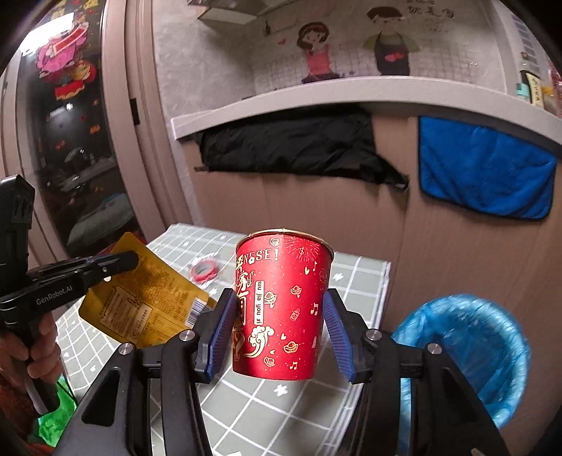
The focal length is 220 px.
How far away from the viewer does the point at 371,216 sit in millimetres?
488

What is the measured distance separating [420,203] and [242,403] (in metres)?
0.475

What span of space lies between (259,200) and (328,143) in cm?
33.4

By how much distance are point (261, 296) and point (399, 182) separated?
0.406 metres

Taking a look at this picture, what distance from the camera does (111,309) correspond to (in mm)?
132

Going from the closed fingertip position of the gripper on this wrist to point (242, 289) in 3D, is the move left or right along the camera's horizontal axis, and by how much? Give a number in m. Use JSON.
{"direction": "left", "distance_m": 0.021}

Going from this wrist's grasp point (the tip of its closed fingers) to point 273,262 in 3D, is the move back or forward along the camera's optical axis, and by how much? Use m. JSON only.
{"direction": "back", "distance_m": 0.020}

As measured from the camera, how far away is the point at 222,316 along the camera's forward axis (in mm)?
91

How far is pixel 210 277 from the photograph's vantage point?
0.380 m

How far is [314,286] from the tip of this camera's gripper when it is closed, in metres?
0.028

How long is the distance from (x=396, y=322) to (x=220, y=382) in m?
0.586

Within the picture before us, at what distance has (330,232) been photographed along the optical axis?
0.594m

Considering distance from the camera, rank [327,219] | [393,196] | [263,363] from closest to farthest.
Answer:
[263,363] < [393,196] < [327,219]

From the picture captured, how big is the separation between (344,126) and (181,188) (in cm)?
80.3

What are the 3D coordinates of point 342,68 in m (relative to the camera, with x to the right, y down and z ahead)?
(0.298, -0.794, 0.753)

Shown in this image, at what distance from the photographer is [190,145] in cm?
83.0

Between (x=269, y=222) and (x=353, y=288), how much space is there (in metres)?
0.484

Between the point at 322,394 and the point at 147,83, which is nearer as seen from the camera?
the point at 322,394

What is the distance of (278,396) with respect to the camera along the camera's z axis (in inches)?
7.48

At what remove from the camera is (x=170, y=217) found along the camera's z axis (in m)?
0.964

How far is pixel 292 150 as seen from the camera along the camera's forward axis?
521 mm

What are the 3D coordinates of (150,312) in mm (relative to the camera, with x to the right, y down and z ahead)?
(-119, 69, 166)

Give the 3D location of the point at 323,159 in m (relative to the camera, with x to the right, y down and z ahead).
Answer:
(0.106, -0.188, 0.488)

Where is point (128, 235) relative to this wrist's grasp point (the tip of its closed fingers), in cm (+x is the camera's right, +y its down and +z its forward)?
(-13.9, -3.8, 3.4)

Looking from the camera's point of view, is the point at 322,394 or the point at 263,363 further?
the point at 322,394

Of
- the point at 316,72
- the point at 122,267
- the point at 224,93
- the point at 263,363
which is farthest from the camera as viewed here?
the point at 224,93
